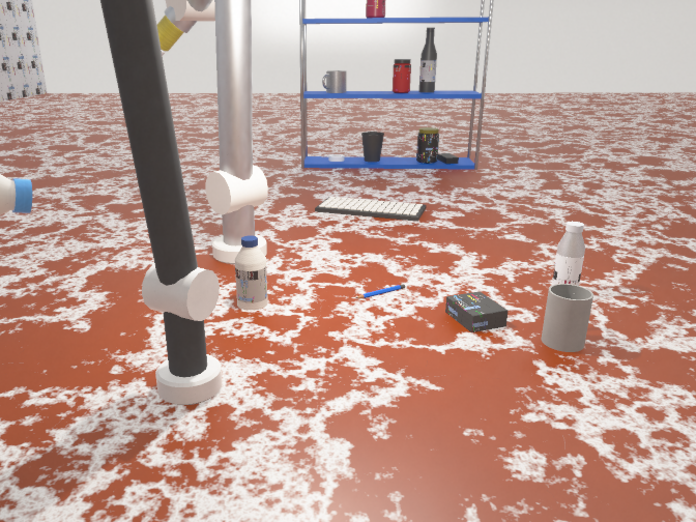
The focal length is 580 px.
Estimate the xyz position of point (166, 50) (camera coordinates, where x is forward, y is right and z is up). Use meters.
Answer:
(1.450, -0.462, 0.536)

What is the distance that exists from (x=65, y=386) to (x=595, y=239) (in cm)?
124.5

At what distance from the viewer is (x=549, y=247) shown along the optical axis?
1.43 meters

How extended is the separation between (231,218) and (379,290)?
37.8 centimetres

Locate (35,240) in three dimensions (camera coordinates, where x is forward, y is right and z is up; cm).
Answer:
(141.7, -78.7, 5.1)

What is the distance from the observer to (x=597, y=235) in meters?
1.52

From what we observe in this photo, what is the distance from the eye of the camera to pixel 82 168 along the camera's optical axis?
2.23 m

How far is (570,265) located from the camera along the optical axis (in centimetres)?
111.6

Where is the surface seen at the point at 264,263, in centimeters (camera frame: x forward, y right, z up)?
(105.9, -15.4, -0.5)

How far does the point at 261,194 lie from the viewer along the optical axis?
1.29m

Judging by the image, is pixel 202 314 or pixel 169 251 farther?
pixel 202 314

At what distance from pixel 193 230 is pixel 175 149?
0.86 metres

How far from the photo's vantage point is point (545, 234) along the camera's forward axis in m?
1.52

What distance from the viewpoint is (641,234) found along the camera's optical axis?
5.031 ft

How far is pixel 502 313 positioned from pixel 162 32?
1058mm

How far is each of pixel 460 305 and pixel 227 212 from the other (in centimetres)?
54.1

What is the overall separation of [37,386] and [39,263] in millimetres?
546

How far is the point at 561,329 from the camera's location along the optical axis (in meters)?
0.94

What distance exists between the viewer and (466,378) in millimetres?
872
